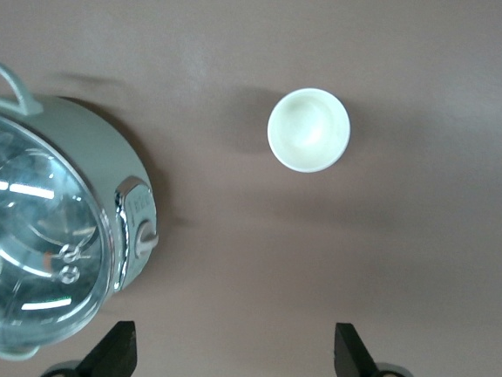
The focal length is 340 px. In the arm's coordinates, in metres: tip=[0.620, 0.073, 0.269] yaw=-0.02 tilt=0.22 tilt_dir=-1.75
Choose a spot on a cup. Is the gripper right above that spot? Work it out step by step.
Cup: pixel (308, 126)
Going straight down, the gripper lands at: (255, 197)
Offset right in the image ≈ 0.058 m
Offset up in the image ≈ 0.089 m
Image right, in the arm's axes = (cos(yaw), sin(yaw)) = (cos(-0.02), sin(-0.02)) = (1.000, -0.020)
Image up, in the arm's axes = (-sin(yaw), cos(yaw)) = (0.020, 1.000)
Move = offset right · image right + offset up · image up = 0.058 · (1.000, -0.020) + 0.089 · (0.020, 1.000) = (0.060, 0.088) m
New position = tip + move = (0.620, 0.073) + (0.060, 0.088) = (0.680, 0.161) m
Distance to move = √(0.060² + 0.088²) = 0.107 m
Lined up (within 0.02 m)? 0.107 ≥ 0.02, so no
